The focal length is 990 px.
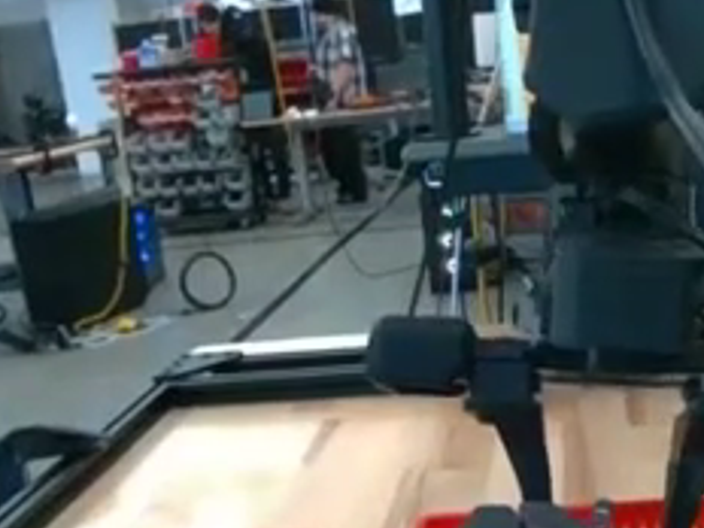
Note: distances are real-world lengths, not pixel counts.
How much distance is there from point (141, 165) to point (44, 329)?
117.9 centimetres

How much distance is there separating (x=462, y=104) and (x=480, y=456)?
67.4cm

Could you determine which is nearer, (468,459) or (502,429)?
(502,429)

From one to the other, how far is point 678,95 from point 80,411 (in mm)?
3547

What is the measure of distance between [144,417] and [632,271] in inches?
20.40

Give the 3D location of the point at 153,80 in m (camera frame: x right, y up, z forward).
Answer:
(-1.008, 0.929, 5.283)

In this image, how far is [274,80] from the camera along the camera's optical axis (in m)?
5.336

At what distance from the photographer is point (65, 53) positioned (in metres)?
5.454

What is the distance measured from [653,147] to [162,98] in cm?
514.2

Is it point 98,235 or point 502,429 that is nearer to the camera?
point 502,429

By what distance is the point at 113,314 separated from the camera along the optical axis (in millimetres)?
4855

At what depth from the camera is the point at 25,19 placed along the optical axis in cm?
541.4

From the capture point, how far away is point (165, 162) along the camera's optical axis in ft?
17.708

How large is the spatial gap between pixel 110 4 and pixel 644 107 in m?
5.446

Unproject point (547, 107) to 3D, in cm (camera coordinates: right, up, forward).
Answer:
(6.5, 5.1, 32.5)

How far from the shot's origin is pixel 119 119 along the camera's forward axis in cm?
527.4

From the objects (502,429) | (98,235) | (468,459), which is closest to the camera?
(502,429)

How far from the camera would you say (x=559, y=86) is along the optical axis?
317mm

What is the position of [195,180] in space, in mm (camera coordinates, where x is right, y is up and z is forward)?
(-825, 434, 5449)

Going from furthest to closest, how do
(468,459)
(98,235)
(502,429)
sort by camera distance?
(98,235) → (468,459) → (502,429)

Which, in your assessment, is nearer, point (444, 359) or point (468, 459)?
point (444, 359)

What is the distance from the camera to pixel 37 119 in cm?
522.0

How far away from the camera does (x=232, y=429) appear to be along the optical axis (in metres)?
0.738
